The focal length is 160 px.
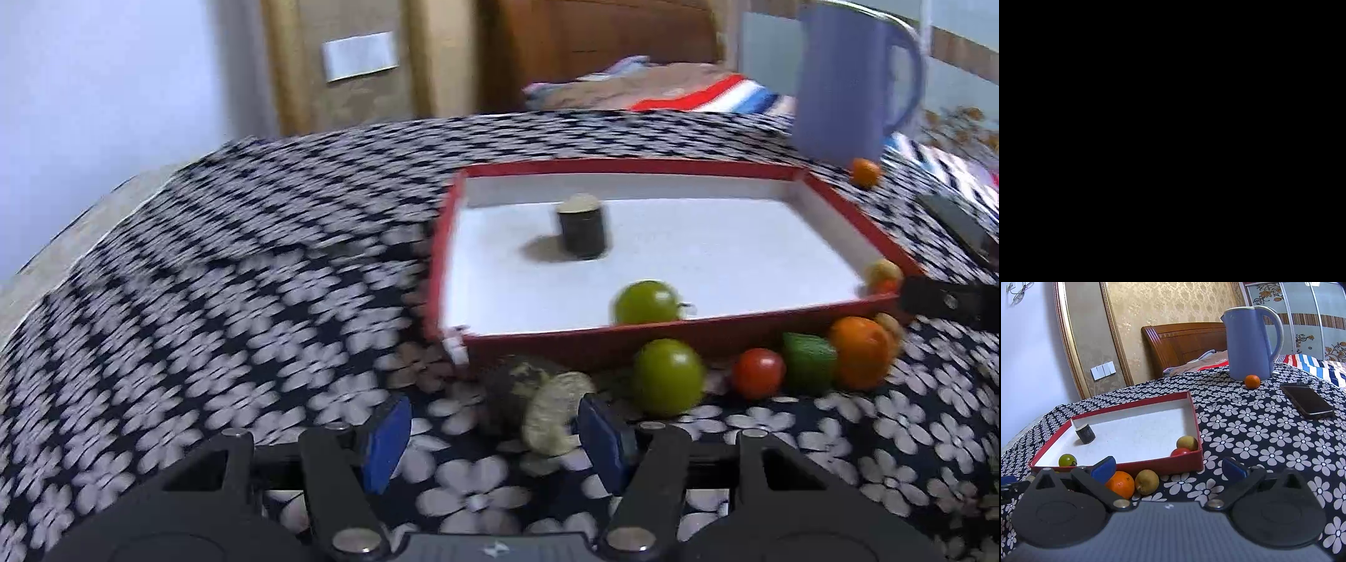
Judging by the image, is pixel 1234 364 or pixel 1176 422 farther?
pixel 1234 364

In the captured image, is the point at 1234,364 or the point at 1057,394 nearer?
the point at 1234,364

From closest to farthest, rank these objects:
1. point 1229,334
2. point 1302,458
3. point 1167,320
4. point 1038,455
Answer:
point 1302,458 → point 1038,455 → point 1229,334 → point 1167,320

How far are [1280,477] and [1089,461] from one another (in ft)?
0.905

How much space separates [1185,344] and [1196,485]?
4.810 ft

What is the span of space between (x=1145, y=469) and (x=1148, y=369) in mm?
1249

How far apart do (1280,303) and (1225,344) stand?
2088mm

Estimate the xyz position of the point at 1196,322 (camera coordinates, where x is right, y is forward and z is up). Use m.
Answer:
(0.316, 1.582, 1.102)

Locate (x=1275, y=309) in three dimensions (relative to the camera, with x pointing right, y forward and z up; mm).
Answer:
(2190, 2148, 2240)

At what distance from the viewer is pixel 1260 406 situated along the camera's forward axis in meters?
0.279

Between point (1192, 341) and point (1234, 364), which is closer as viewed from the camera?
point (1234, 364)

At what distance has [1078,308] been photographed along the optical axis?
813mm

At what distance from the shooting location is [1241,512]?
47 millimetres

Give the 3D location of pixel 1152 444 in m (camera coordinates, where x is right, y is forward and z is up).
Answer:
(-0.025, 0.259, -0.042)

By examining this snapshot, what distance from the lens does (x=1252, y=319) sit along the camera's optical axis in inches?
13.98

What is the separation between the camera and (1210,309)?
5.565 feet

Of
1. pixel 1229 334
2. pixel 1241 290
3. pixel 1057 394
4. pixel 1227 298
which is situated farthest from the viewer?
pixel 1241 290

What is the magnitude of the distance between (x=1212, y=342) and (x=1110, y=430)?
5.545 feet

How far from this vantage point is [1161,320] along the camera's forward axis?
131.7 cm

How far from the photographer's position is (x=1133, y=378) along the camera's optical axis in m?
1.257

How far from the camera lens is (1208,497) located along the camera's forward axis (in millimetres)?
144

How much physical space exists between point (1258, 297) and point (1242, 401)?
366.1 centimetres

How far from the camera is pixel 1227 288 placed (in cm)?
185.2
